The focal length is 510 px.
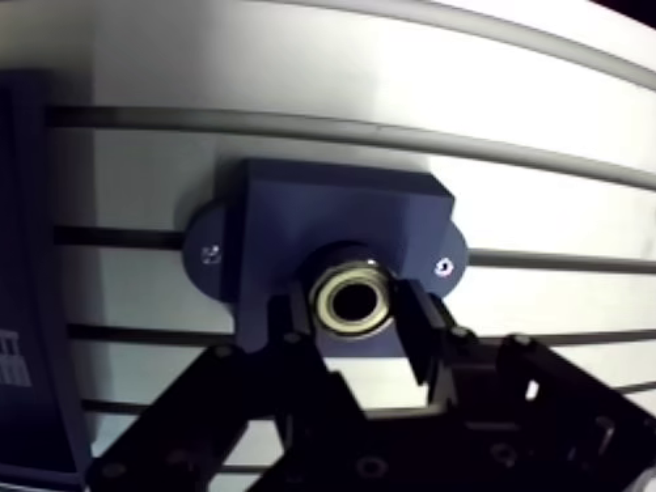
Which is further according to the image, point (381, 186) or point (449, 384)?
point (381, 186)

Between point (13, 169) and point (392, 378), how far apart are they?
0.20 m

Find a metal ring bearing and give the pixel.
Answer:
[352, 301]

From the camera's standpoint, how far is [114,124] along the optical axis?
17.2 centimetres

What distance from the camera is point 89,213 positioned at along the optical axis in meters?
0.18

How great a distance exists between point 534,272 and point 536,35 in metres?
0.11

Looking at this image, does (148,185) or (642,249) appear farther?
(642,249)

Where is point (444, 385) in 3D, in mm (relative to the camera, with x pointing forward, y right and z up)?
(121, 30, -35)

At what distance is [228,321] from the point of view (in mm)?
217

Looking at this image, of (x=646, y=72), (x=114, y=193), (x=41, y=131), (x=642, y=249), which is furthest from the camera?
(x=642, y=249)

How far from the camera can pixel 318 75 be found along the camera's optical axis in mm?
173

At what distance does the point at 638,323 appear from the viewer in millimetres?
275

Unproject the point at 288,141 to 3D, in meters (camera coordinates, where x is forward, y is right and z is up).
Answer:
(0.184, -0.014, 0.039)

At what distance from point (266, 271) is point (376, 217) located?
0.04 m

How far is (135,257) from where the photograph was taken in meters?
0.19

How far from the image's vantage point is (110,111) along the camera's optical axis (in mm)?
170

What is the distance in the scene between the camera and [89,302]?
0.20 m

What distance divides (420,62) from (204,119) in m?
0.08

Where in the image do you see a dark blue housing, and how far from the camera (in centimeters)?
[348,223], 17.6 centimeters
